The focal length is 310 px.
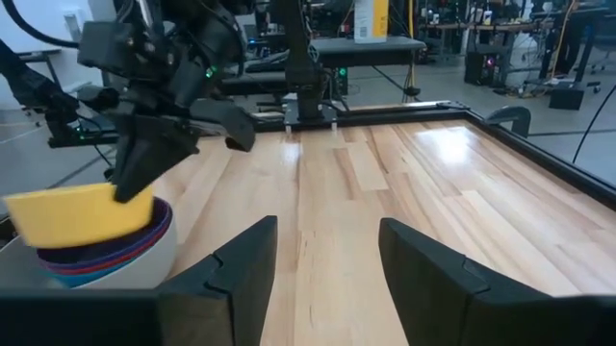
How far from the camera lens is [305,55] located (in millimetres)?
644

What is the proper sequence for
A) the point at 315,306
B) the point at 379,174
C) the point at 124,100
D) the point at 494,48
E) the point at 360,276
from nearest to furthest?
the point at 124,100 < the point at 315,306 < the point at 360,276 < the point at 379,174 < the point at 494,48

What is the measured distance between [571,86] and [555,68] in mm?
572

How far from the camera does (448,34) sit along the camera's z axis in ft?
13.974

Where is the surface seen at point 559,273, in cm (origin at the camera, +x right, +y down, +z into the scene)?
(25.8, 10.1, 31.4)

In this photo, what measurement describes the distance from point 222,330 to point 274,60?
118.7 centimetres

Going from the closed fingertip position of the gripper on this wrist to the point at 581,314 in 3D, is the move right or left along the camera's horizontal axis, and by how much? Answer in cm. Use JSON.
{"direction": "right", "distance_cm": 2.3}

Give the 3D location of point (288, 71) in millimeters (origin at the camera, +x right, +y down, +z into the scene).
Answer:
(-39, -222, 672)

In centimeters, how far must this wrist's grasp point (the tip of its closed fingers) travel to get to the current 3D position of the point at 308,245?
27.2

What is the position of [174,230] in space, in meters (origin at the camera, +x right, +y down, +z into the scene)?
(-0.143, 0.061, 0.337)

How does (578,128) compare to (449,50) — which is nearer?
(578,128)

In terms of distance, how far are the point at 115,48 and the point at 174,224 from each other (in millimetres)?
184

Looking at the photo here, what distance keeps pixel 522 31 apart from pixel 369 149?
12.622 feet

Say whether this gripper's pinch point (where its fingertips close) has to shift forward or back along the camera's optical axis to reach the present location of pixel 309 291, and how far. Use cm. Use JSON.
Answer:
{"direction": "forward", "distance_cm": 20.3}

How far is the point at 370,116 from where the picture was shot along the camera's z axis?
750mm

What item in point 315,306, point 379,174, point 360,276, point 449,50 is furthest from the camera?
point 449,50

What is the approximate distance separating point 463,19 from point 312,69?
420.8 centimetres

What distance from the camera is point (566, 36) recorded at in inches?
130.99

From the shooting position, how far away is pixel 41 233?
0.258 m

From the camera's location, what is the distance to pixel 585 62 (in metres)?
3.276

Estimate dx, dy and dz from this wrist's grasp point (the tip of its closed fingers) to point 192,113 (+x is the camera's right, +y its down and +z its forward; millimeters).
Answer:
(-102, -68, 142)

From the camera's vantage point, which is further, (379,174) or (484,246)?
(379,174)

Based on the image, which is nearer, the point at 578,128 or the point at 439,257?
the point at 439,257

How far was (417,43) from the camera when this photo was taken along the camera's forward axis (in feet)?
3.394

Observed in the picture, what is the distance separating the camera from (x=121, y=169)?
276mm

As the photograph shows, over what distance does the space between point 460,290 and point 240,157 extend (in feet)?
1.939

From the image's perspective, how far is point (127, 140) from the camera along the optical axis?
0.276 m
